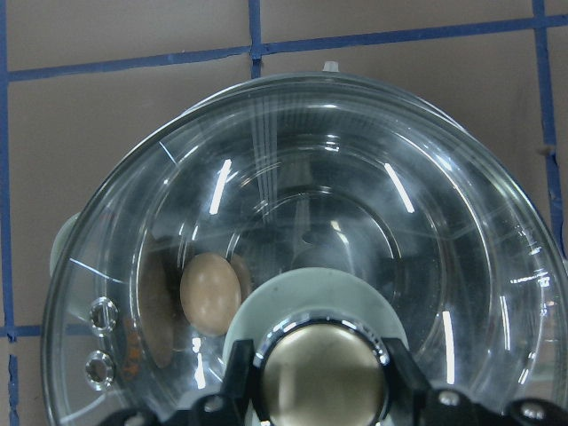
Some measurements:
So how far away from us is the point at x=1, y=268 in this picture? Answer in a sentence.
In this image, the depth of the point at x=1, y=268 is roughly 14.9 inches.
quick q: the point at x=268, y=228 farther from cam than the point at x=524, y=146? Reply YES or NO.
NO.
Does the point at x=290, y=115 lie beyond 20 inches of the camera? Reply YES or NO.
NO.
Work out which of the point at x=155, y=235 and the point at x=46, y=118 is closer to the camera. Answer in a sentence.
Of the point at x=155, y=235 and the point at x=46, y=118, the shallower in depth is the point at x=155, y=235.
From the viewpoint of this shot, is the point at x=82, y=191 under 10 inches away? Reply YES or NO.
NO.
